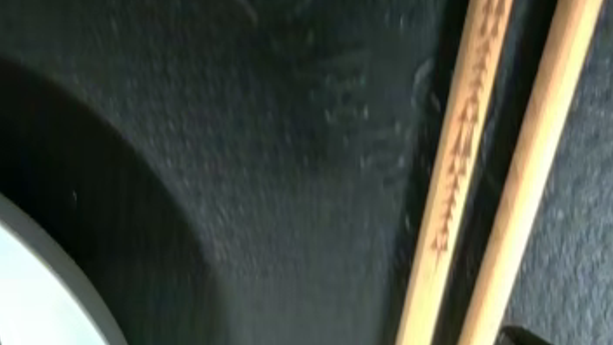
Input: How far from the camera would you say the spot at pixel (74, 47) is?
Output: ~5.0 inches.
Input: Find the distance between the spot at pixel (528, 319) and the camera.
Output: ~5.7 inches.
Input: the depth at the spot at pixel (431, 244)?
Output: ~5.4 inches.
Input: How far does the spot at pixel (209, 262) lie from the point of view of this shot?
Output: ~5.7 inches.
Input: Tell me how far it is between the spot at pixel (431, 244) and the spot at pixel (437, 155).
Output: ~0.8 inches.
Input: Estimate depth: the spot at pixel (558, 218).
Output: ~5.3 inches.
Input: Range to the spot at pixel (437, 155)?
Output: ~5.2 inches.
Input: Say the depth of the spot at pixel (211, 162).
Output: ~5.3 inches.
